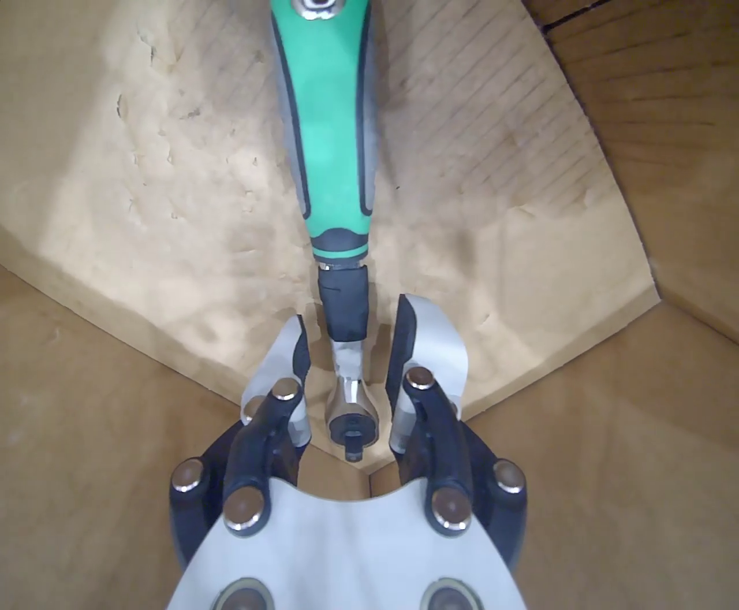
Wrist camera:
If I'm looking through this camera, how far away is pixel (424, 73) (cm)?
10.8
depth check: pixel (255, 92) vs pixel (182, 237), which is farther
pixel (182, 237)
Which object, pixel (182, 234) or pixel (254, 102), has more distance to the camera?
pixel (182, 234)
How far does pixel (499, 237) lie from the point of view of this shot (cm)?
14.8
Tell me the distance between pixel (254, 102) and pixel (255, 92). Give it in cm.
0.4
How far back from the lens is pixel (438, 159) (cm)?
12.7
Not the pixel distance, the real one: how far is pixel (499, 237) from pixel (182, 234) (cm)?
16.6
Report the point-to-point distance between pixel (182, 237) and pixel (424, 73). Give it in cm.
13.6
